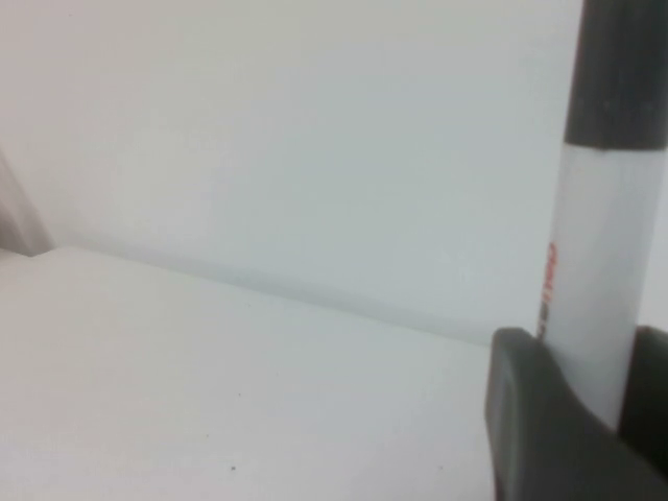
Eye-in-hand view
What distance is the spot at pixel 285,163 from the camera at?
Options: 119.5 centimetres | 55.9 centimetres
55.9 centimetres
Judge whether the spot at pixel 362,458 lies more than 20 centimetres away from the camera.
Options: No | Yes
Yes
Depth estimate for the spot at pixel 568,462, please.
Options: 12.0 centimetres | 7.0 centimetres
7.0 centimetres
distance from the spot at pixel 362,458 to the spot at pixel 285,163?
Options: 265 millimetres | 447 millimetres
265 millimetres
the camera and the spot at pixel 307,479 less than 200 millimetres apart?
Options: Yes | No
No
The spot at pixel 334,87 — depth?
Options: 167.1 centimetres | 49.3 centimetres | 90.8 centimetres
49.3 centimetres
